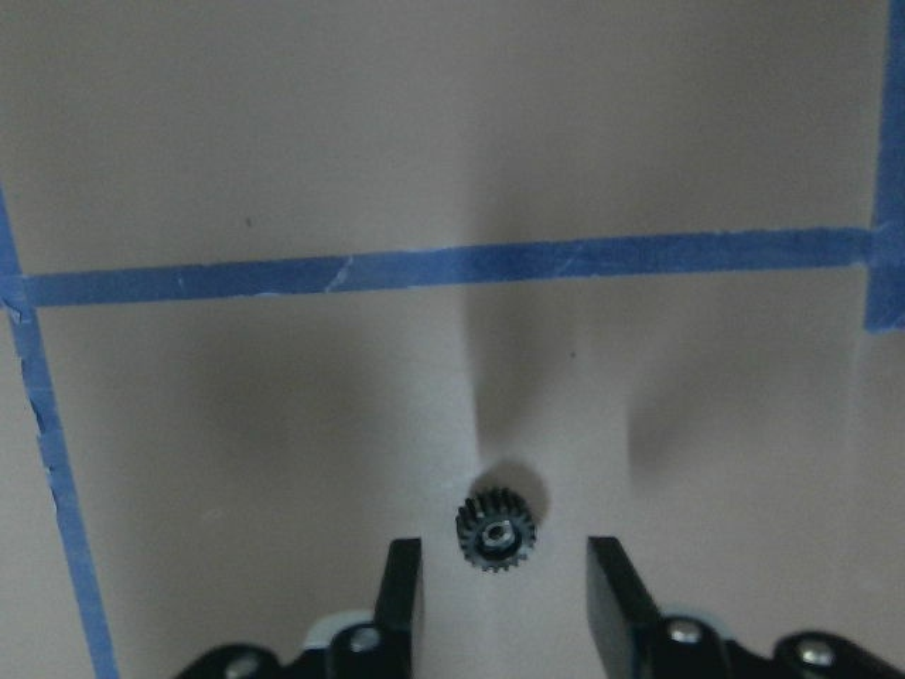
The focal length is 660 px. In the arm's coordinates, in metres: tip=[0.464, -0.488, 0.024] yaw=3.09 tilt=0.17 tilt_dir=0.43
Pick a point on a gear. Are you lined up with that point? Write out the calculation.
Gear: at (495, 524)
Going straight down, the gripper lands at: (511, 524)
Offset right in the picture ≈ -0.005 m
Offset up in the picture ≈ 0.000 m
Picture right, in the arm's axes = (cos(yaw), sin(yaw)) = (cos(3.09), sin(3.09)) = (-0.999, 0.052)
Picture up, in the arm's axes = (-sin(yaw), cos(yaw)) = (-0.052, -0.999)
Move = offset right · picture right + offset up · picture up = -0.005 · (-0.999, 0.052) + 0.000 · (-0.052, -0.999) = (0.005, 0.000) m
New position = tip + move = (0.464, -0.488) + (0.005, 0.000) = (0.469, -0.488) m
Length of the move = √(0.005² + 0.000²) = 0.005 m
Lined up (within 0.02 m)? 0.005 < 0.02, so yes
